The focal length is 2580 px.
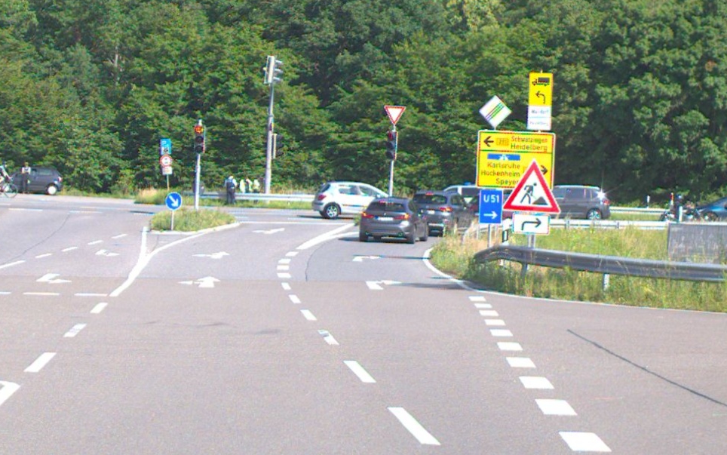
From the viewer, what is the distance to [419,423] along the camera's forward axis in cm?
1886

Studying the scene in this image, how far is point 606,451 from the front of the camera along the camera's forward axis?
17.0m

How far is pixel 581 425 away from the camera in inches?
751

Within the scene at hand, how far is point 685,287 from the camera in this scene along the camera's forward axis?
1705 inches

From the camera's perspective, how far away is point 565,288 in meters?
46.0

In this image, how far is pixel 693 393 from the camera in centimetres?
2291

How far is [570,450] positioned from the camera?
1689 cm

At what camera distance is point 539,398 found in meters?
21.6
